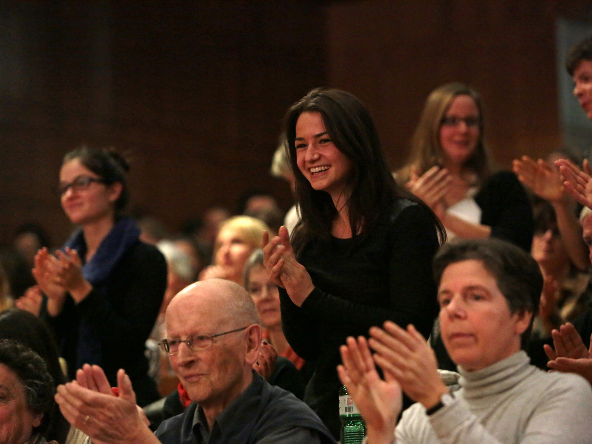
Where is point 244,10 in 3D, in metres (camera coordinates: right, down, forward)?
(-0.44, -1.80, 15.04)

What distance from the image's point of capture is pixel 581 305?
6617 millimetres

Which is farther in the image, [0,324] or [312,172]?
[0,324]

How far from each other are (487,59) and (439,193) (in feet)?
23.5

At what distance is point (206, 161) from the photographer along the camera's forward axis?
14.6 m

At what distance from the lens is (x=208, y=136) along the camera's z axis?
14.6 m

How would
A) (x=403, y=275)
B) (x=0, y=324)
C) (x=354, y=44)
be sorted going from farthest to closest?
(x=354, y=44) > (x=0, y=324) > (x=403, y=275)

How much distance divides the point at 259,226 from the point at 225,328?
156 inches

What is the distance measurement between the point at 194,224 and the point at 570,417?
10.1m

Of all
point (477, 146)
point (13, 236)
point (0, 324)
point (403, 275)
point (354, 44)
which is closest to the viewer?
point (403, 275)

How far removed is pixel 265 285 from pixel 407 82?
7571 mm

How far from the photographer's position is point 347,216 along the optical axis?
16.0 feet

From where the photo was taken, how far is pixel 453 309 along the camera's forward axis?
351cm

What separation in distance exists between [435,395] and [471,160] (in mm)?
3677

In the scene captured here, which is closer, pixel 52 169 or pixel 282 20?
pixel 52 169

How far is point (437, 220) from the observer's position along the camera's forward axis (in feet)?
15.9

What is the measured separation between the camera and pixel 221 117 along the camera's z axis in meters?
14.7

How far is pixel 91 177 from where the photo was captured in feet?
22.8

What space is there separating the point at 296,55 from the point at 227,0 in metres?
1.14

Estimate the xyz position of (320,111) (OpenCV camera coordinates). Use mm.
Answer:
(68, -303, 4829)

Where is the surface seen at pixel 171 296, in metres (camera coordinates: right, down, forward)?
(-0.63, 0.38, 8.93)

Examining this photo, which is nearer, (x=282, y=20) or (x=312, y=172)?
(x=312, y=172)

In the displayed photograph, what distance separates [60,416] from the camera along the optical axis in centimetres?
515
